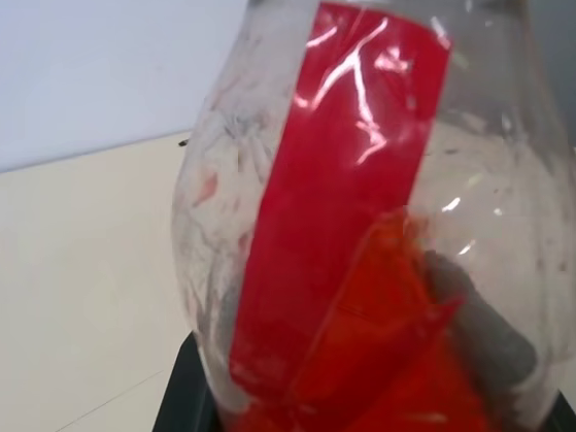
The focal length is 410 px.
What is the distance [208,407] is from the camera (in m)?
0.057

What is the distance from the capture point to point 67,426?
0.680 ft

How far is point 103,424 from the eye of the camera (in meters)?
0.208

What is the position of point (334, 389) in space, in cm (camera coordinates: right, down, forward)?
(0.6, 2.3, 5.4)

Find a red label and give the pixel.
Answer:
(336, 179)

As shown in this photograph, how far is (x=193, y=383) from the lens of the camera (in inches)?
2.47

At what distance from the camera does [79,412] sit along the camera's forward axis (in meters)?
0.213

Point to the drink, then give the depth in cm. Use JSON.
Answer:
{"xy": [408, 408], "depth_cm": 5.1}

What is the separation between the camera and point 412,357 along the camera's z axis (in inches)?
2.16

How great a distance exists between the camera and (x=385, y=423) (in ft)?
0.167

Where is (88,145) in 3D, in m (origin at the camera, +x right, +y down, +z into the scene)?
(-0.266, -0.093, 0.552)

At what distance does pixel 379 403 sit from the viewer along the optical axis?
0.170ft
